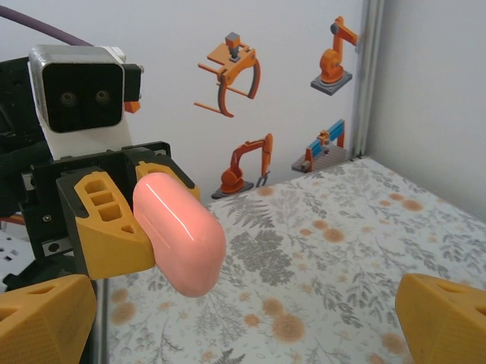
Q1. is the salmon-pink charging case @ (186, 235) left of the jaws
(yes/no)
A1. Yes

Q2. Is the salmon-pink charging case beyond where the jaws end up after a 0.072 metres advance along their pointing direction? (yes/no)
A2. No

